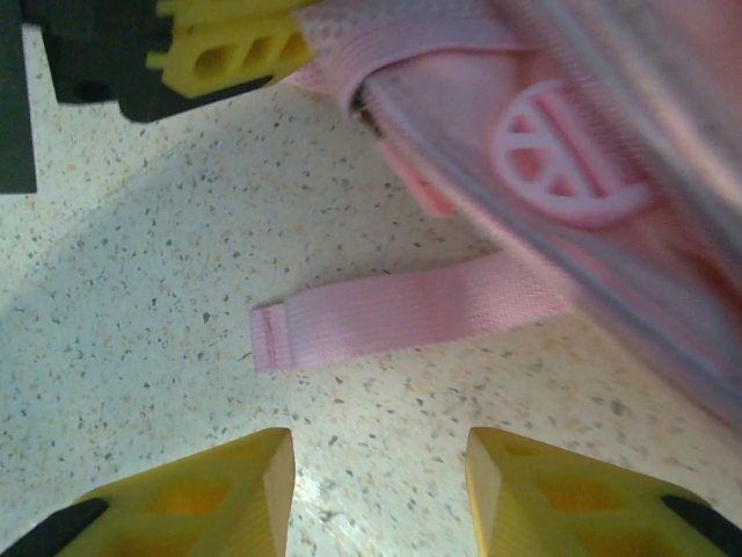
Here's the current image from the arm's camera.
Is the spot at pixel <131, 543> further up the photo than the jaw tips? no
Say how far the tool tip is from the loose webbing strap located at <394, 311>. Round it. 8 centimetres
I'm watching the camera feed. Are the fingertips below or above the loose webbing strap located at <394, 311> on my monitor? below
